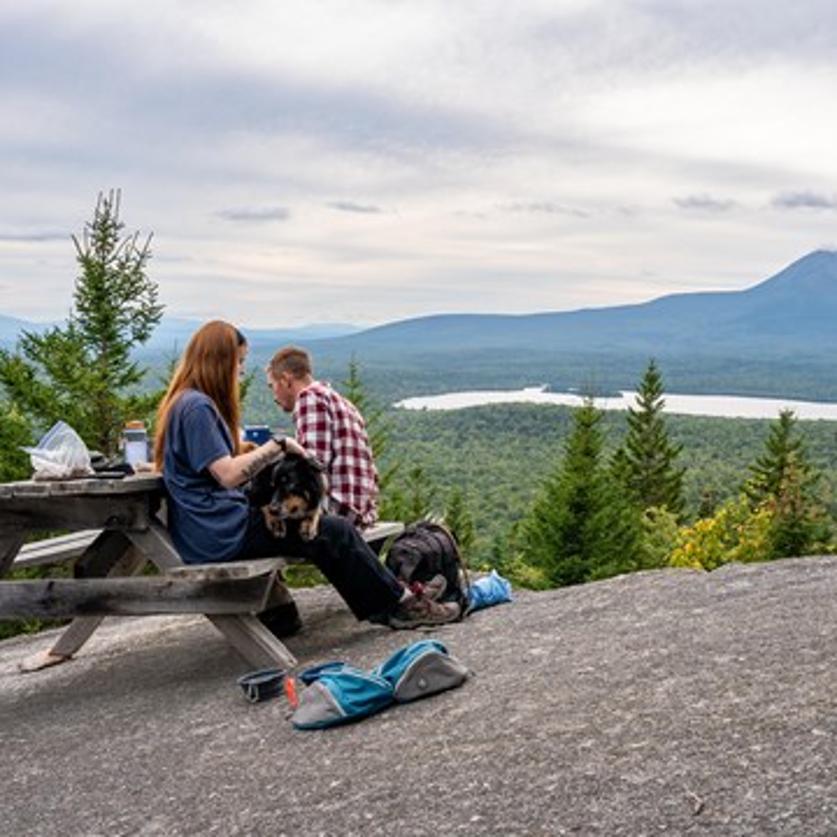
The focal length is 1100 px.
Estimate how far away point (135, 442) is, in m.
6.68
